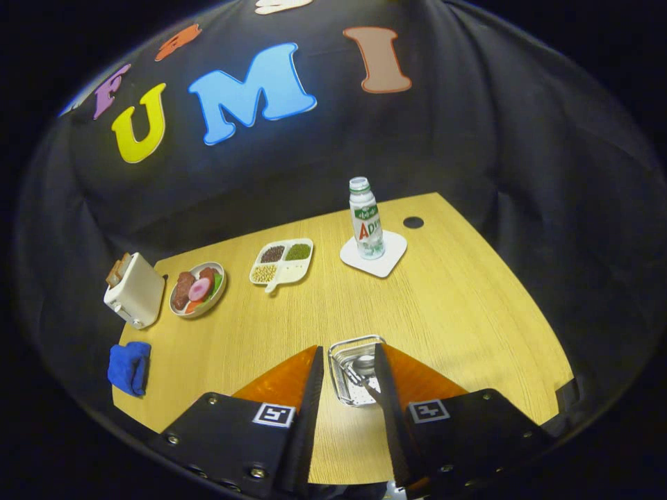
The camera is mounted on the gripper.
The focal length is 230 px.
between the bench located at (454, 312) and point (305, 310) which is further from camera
point (305, 310)

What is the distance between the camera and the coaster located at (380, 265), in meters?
0.466 meters

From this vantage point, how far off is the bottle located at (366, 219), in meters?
0.436 meters

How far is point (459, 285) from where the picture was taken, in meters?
0.371 meters

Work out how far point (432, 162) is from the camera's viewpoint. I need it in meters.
0.620 meters

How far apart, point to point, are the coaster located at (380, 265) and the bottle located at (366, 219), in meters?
0.114 meters

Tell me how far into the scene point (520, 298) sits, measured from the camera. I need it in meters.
0.299 meters

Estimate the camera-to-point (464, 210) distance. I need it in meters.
0.709 meters

